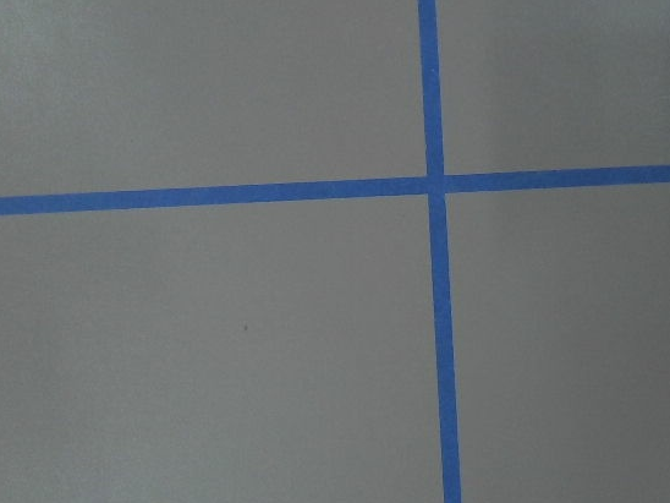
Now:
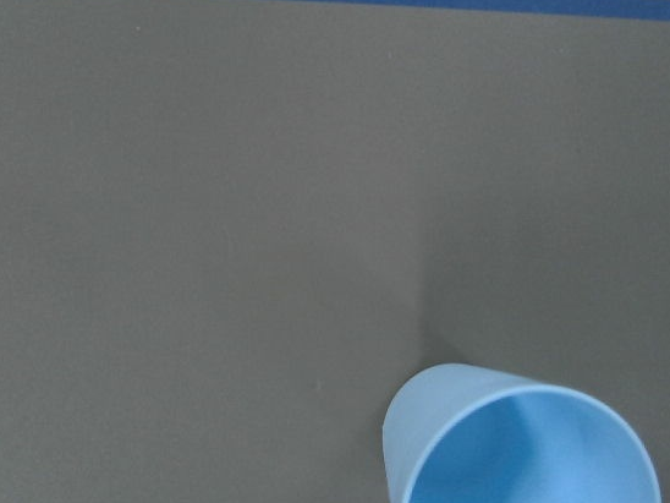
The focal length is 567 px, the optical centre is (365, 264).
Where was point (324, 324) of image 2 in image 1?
out of view
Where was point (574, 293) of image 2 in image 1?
out of view
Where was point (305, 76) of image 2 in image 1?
out of view
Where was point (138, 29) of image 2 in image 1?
out of view
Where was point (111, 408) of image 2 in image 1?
[669, 464]
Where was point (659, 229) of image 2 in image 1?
out of view
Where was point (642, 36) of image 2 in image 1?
out of view
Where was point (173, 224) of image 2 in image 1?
out of view
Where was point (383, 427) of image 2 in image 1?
out of view
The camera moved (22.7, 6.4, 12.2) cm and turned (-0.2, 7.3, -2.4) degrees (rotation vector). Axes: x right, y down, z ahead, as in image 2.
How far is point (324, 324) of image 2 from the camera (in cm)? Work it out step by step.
Match in image 1: out of view, so can't triangulate
Depth by eye ≈ 23.4 cm
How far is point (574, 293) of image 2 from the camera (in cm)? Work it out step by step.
Match in image 1: out of view, so can't triangulate
Depth by eye ≈ 24.9 cm
